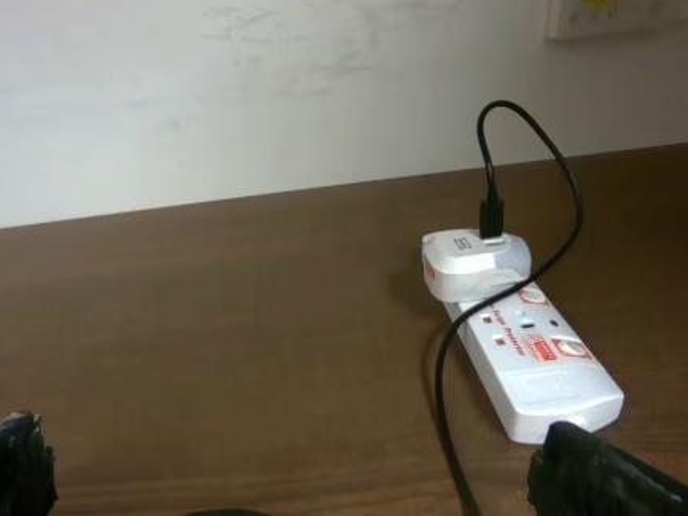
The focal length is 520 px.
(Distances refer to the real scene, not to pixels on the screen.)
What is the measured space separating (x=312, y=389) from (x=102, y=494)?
13.9cm

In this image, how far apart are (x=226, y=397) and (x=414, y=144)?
394 mm

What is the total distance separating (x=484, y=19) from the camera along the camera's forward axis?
1.832 feet

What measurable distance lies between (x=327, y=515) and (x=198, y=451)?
0.088 metres

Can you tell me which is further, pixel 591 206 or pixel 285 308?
pixel 591 206

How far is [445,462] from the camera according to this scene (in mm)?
292

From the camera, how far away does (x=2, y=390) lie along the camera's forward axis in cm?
35.1

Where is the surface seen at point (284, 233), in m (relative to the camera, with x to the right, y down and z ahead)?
(-0.063, -0.026, 0.534)

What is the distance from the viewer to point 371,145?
0.611 meters

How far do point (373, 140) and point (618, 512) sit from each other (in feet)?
1.834

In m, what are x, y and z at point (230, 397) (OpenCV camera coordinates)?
(-0.076, 0.093, 0.339)

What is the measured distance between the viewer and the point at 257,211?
58.3cm

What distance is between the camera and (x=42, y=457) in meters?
0.089

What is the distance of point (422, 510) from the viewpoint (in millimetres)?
267

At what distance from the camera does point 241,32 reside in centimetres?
52.5

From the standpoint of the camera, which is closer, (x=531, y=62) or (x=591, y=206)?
(x=591, y=206)

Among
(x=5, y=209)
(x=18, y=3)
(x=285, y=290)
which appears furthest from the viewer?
(x=5, y=209)

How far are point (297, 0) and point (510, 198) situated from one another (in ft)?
0.996

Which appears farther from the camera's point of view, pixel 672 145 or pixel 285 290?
pixel 672 145

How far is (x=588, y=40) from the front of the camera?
588 mm

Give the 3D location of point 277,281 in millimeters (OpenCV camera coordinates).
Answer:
(-60, 20, 457)

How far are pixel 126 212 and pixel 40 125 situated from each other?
133 millimetres

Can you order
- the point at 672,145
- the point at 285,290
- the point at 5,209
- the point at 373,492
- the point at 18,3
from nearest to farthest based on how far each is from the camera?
the point at 373,492 → the point at 285,290 → the point at 18,3 → the point at 5,209 → the point at 672,145
